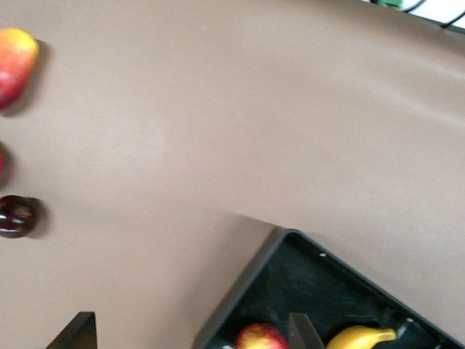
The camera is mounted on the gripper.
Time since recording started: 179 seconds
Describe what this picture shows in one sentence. A view from above of a tan surface with several fruits along the left edge and a black tray holding fruit at the bottom right.
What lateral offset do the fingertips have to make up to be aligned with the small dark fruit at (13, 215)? 26.1 centimeters to the left
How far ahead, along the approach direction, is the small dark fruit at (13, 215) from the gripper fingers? 27.9 centimeters
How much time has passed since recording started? 179 seconds have passed since recording started.
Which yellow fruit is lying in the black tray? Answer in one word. Banana
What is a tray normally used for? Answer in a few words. Holding or carrying items
